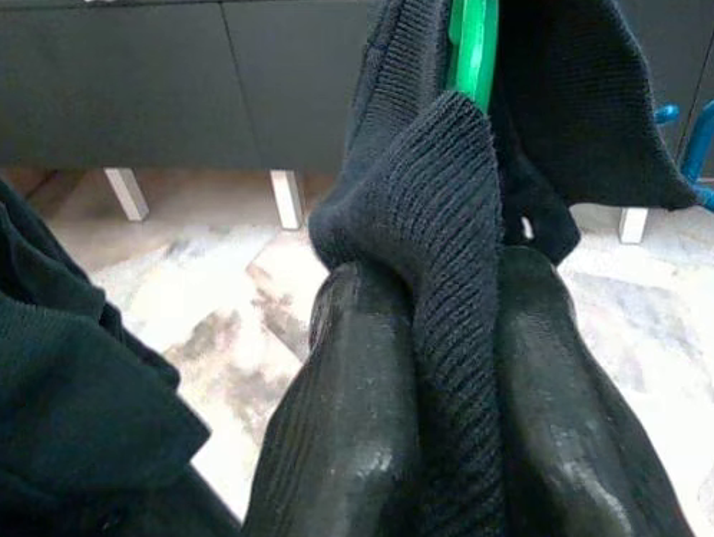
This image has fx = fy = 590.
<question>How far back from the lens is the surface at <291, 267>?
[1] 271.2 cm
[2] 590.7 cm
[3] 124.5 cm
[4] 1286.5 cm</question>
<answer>3</answer>
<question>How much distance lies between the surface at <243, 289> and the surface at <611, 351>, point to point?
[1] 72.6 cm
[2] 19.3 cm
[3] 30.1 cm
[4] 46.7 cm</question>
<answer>1</answer>
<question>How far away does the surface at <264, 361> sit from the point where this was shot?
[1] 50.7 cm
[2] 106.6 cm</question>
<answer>2</answer>
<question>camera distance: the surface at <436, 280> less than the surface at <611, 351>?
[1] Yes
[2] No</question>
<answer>1</answer>
